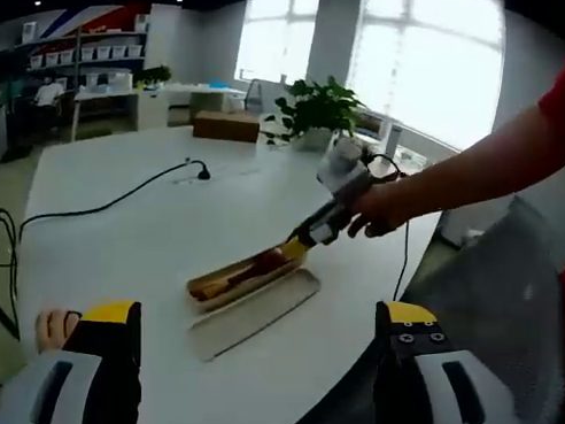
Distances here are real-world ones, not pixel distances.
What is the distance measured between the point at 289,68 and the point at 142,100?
2.17 m

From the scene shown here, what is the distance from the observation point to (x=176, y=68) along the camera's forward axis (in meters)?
4.70

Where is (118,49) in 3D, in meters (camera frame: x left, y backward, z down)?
(3.566, -3.512, -3.494)

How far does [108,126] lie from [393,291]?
4.10 m

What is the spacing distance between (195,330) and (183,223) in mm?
258

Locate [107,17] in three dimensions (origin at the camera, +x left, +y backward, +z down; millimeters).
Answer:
(3827, -2936, -4211)

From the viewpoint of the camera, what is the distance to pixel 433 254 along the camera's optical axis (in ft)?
5.40

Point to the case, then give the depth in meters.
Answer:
[244,271], 0.401 meters

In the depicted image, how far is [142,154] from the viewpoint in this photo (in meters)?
0.75

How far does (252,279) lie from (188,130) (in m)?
0.96

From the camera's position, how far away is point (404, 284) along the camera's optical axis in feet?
1.49

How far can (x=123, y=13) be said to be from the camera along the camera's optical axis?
10.273 ft

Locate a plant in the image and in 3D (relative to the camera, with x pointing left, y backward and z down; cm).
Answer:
[310, 110], at (-13.3, -103.7, -45.8)

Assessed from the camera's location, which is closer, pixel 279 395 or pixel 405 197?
pixel 279 395

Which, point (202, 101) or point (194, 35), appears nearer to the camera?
point (202, 101)

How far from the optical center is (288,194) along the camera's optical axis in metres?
0.70

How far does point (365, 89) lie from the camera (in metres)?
2.46

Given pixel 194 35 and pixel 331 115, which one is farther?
pixel 194 35

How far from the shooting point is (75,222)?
1.286 ft
